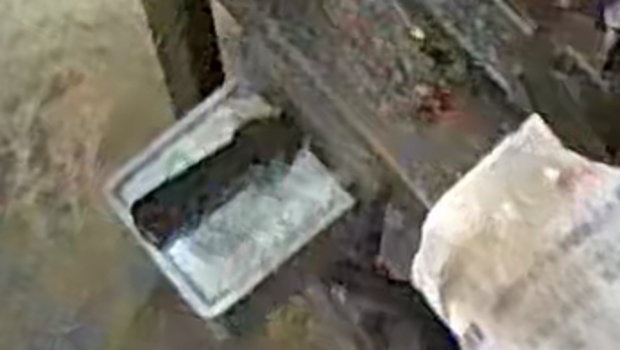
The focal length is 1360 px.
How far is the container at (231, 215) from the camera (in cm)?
65.3
